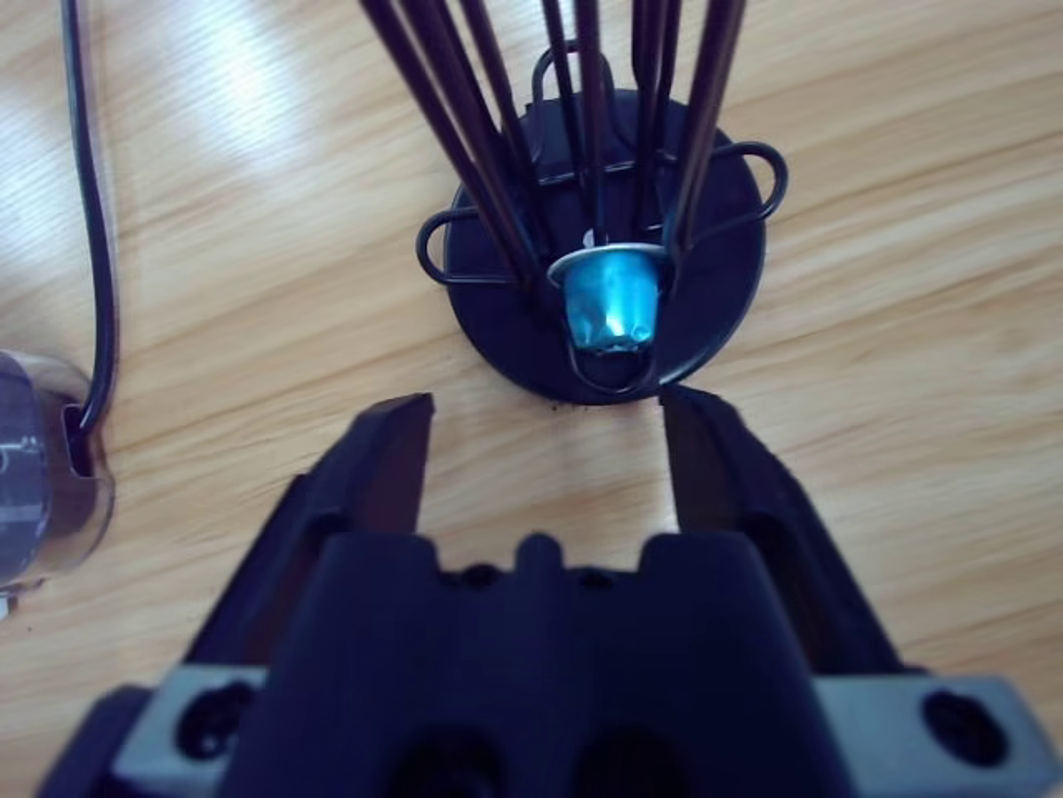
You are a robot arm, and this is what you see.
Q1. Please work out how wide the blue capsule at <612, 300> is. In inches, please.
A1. For the blue capsule at <612, 300>, the width is 1.1 in.

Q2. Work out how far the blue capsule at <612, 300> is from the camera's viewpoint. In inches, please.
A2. Seen from the camera, the blue capsule at <612, 300> lies at a depth of 5.4 in.

